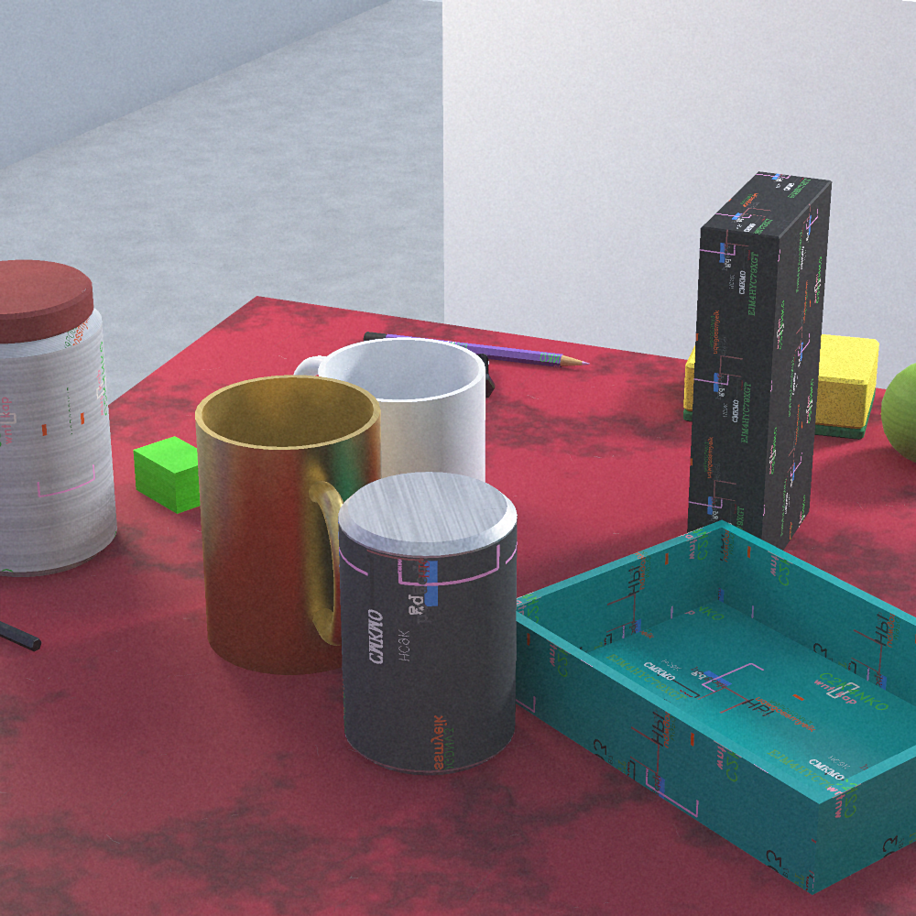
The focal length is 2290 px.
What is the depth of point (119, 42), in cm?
506.5
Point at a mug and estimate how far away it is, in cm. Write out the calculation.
Pixel: (280, 515)
Edge pixels: (287, 376), (292, 674)
Size in pixels = sqrt((292 - 287)**2 + (674 - 376)**2) = 298 px
True size ~ 13.9 cm
Distance = focal length * true size / size in pixels = 2290 * 13.9 / 298 = 106.8 cm
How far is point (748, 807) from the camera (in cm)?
90.2
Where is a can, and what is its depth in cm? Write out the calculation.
Pixel: (428, 621)
Edge pixels: (427, 472), (427, 775)
Size in pixels = 775 - 472 = 303 px
True size ~ 12.7 cm
Distance = focal length * true size / size in pixels = 2290 * 12.7 / 303 = 96.0 cm
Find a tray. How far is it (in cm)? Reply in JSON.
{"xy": [746, 680], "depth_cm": 102.7}
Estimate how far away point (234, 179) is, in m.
4.714
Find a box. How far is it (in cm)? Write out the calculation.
Pixel: (758, 356)
Edge pixels: (743, 530), (768, 172)
Size in pixels = sqrt((768 - 743)**2 + (530 - 172)**2) = 359 px
True size ~ 17.5 cm
Distance = focal length * true size / size in pixels = 2290 * 17.5 / 359 = 111.6 cm
